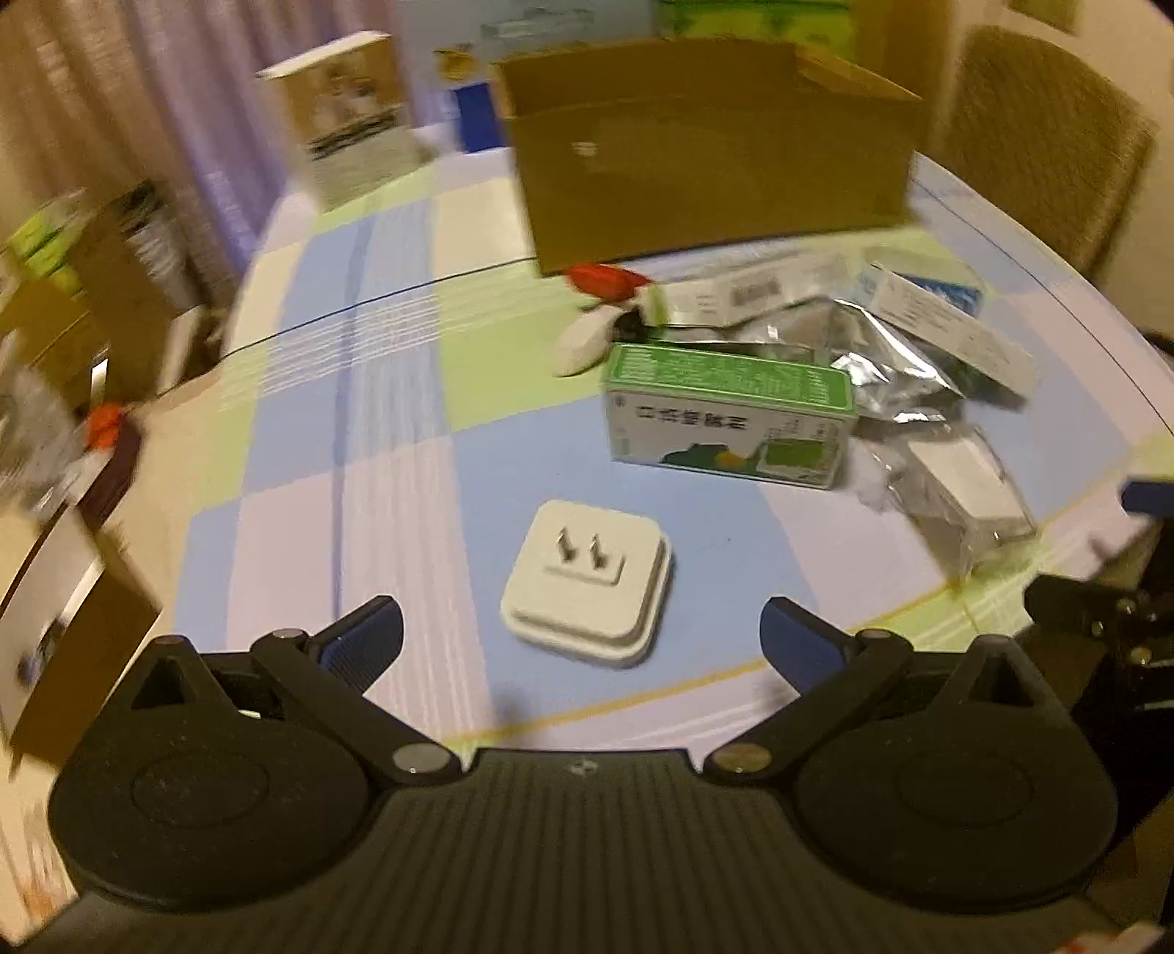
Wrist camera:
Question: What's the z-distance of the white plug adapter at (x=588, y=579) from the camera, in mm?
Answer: 216 mm.

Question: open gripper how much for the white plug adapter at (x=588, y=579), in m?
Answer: 0.065 m.

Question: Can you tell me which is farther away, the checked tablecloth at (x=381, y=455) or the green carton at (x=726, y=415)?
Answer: The checked tablecloth.

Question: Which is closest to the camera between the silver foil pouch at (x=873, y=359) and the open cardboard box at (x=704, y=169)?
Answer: The silver foil pouch.

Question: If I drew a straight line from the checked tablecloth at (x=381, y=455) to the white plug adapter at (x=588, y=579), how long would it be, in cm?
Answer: 16.2 cm.

